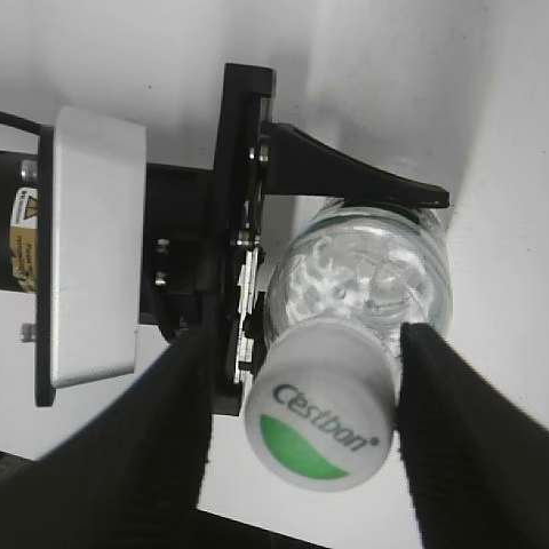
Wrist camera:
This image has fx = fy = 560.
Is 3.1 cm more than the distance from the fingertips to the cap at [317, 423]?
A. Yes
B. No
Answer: A.
